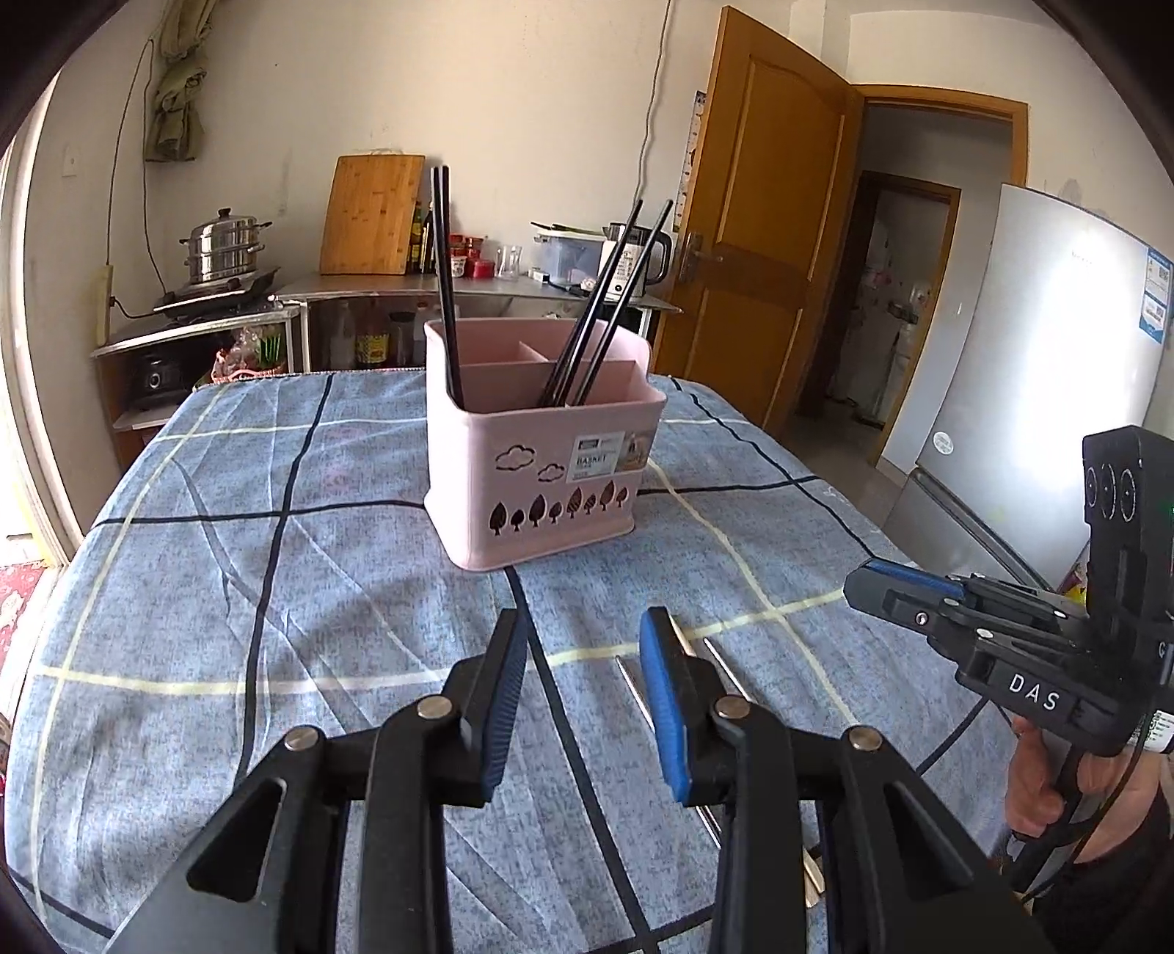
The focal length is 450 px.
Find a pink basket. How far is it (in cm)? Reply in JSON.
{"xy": [527, 481], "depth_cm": 27.3}
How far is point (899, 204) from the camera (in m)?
2.10
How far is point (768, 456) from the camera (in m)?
0.50
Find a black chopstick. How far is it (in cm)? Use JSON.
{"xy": [442, 236], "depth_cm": 19.8}
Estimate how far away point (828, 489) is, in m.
0.46
